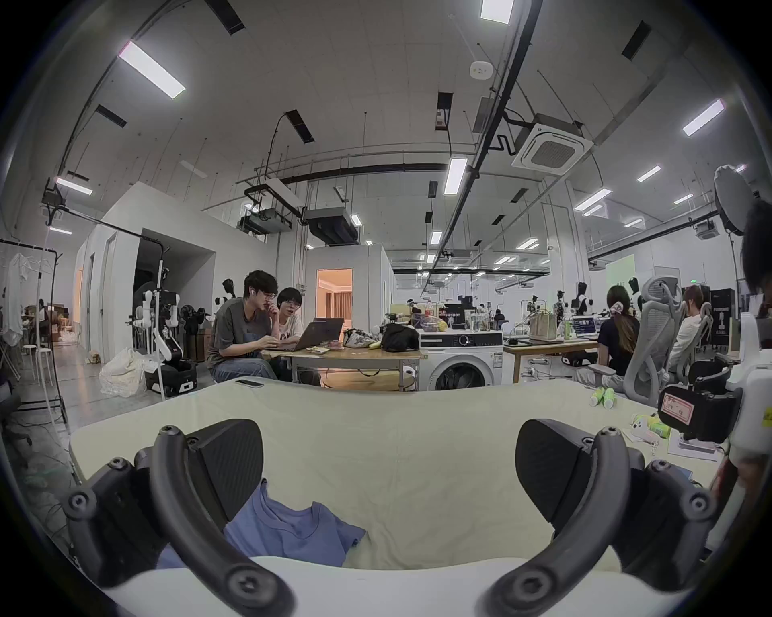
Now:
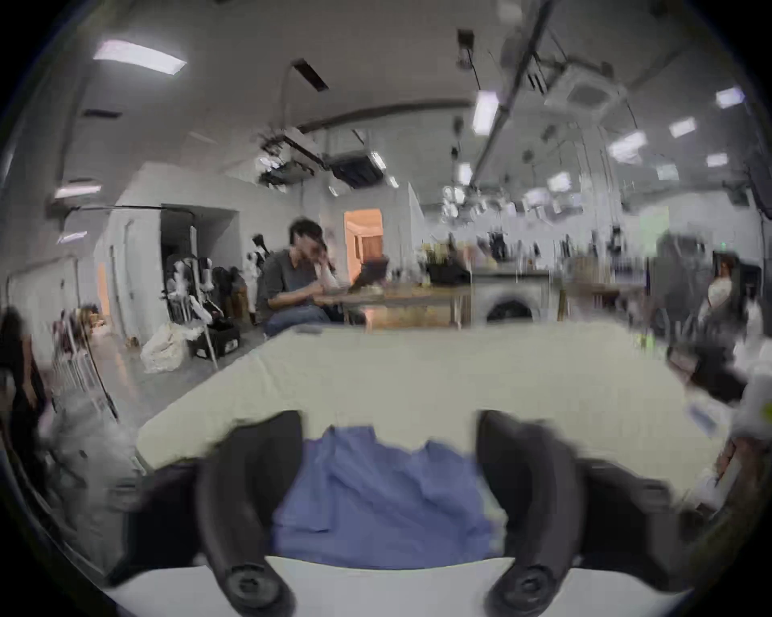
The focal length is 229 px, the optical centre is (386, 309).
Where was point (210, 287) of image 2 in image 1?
[174, 324]
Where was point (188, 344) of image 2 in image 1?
[146, 375]
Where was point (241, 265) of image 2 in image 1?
[210, 307]
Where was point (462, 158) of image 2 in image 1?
[435, 221]
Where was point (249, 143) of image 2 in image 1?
[234, 185]
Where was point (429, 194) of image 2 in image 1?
[402, 258]
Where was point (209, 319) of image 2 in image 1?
[168, 356]
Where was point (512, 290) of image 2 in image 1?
[463, 351]
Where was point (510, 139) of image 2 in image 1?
[480, 202]
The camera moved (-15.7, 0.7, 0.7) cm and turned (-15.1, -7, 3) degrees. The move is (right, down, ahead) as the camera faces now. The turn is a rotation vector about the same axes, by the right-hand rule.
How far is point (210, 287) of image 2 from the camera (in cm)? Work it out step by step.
Same point in image 1: (174, 324)
Lens distortion: too large to triangulate
Depth by eye ≈ 241.9 cm
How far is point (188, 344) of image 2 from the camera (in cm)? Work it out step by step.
Same point in image 1: (146, 375)
Lens distortion: too large to triangulate
Depth by eye ≈ 211.0 cm
